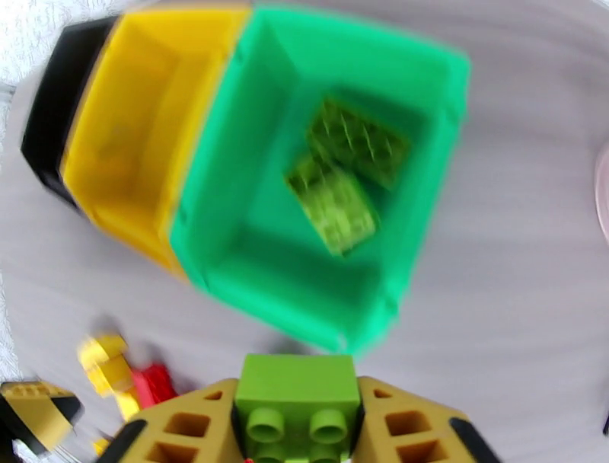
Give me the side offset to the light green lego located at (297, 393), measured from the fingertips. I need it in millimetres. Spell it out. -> Left: three millimetres.
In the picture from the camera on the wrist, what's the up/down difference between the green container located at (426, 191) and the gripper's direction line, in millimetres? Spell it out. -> Up: forty-two millimetres.
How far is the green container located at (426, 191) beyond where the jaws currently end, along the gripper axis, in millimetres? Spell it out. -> Sixty-five millimetres.
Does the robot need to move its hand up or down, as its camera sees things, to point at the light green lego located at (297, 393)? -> Up.
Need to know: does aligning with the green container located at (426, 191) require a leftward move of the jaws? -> Nope.
